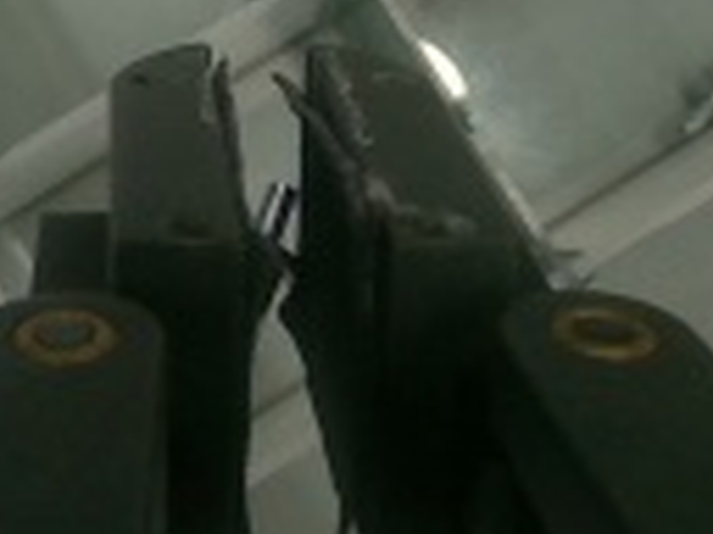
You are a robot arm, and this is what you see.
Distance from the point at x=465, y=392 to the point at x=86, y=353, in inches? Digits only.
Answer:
1.0
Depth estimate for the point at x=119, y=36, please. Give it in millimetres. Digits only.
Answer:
188
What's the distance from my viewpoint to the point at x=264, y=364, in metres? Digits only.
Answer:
0.193
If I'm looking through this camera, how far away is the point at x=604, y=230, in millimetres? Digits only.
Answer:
160
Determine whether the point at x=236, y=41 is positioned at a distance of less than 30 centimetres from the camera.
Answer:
yes
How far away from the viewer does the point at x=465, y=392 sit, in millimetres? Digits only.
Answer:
84
